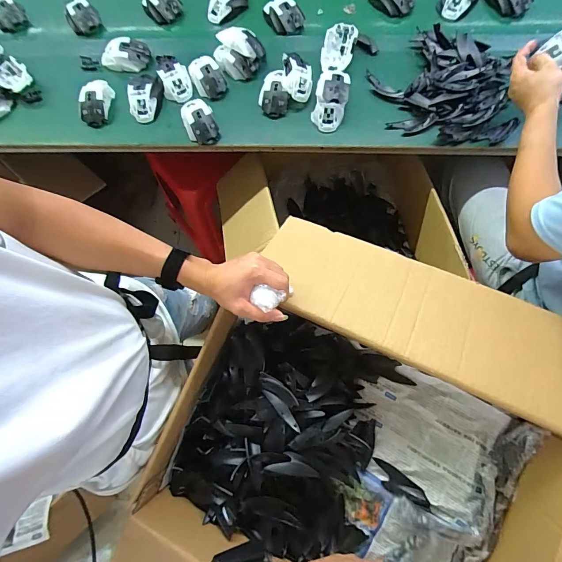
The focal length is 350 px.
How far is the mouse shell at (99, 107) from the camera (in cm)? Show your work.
Endpoints: (97, 79), (97, 128)
Physical span ≈ 10.8 cm
Span in pixels = 128 - 79 = 49 px
Depth = focal length × physical span / span in pixels = 350 × 10.8 / 49 = 77.1 cm
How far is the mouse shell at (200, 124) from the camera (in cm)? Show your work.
Endpoints: (192, 99), (210, 145)
Physical span ≈ 10.5 cm
Span in pixels = √((210 - 192)² + (145 - 99)²) = 49 px
Depth = focal length × physical span / span in pixels = 350 × 10.5 / 49 = 75.0 cm
